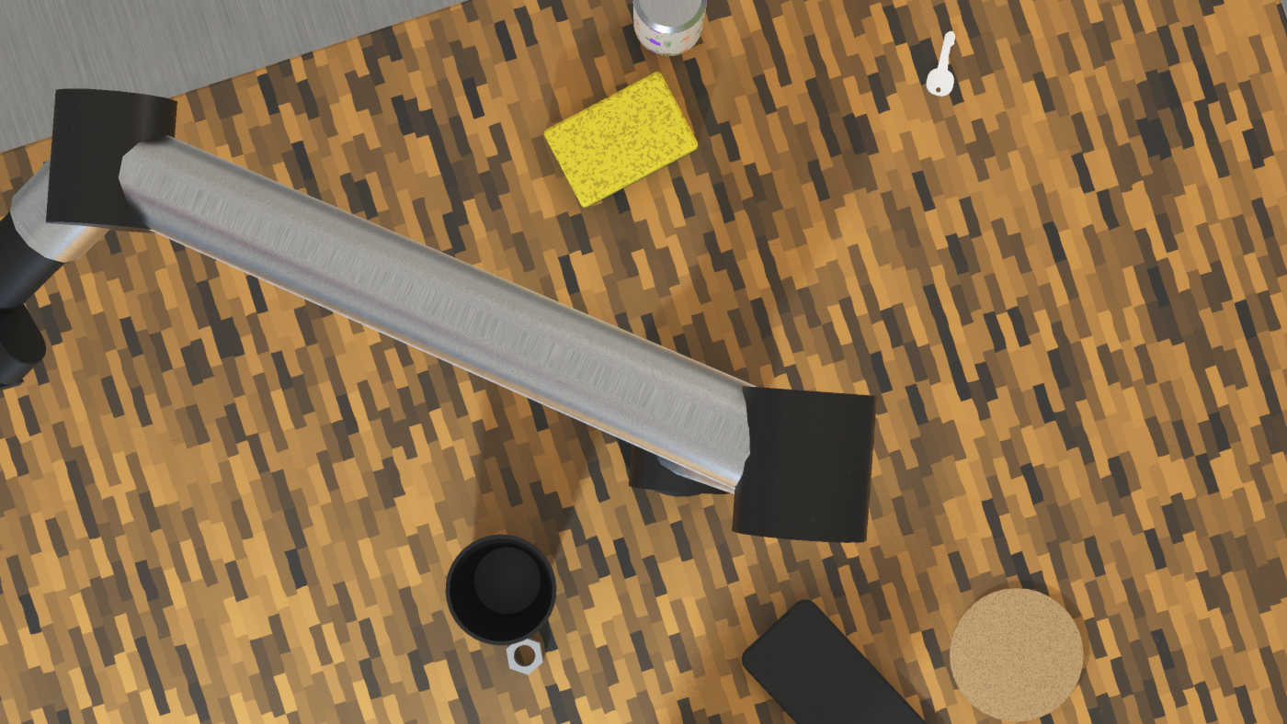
Q1. Which object, the sponge seen at 620,140 or the point at 474,274, has more distance to the camera?
[A] the sponge seen at 620,140
[B] the point at 474,274
A1. A

Q2. Which object, the point at 838,425 or the cup seen at 501,590, has more distance to the camera?
[A] the cup seen at 501,590
[B] the point at 838,425
A2. A

Q3. Estimate, in the real 3D scene, the distance from the cup seen at 501,590 to the point at 923,76.
[A] 1.7 ft
[B] 4.6 ft
[C] 7.7 ft
[D] 2.8 ft
A3. A

